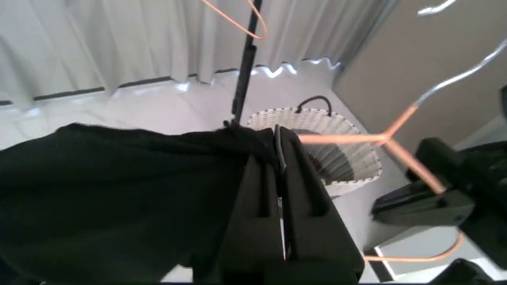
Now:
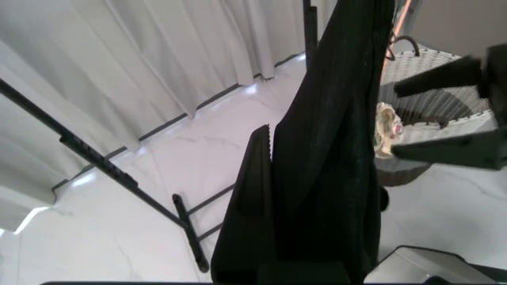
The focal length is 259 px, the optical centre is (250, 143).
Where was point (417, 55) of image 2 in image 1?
[328, 115]
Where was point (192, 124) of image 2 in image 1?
[108, 101]
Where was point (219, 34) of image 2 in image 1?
[165, 21]
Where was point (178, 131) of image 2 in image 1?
[88, 104]
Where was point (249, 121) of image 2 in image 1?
[169, 118]
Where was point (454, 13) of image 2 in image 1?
[369, 86]
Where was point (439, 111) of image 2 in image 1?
[333, 165]
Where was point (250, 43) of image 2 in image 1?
[195, 43]
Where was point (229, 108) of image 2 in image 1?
[154, 97]
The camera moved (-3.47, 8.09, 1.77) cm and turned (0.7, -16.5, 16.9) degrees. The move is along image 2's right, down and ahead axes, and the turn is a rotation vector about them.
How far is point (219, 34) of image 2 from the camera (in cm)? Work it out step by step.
Match in image 1: (165, 21)
Lens distortion: small
Without the rotation = (165, 21) rotated by (-0.7, 16.5, -16.9) degrees = (213, 50)
Parallax in y = 50 - 34 = 16 px
Pixels from centre = 50 - 143 = -93 px
Depth = (focal length × move down - pixels from centre × move ahead) / parallax = (259 × 8.09 - (-93) × 1.77) / 16 = (2095.31 - (-164.61)) / 16 = 2259.92 / 16 = 141.2 cm
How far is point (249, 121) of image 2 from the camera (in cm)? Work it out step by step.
Match in image 1: (169, 118)
Lens distortion: small
Without the rotation = (169, 118) rotated by (-0.7, 16.5, -16.9) degrees = (242, 135)
Parallax in y = 135 - 121 = 14 px
Pixels from centre = 135 - 143 = -8 px
Depth = (focal length × move down - pixels from centre × move ahead) / parallax = (259 × 8.09 - (-8) × 1.77) / 14 = (2095.31 - (-14.16)) / 14 = 2109.47 / 14 = 150.7 cm
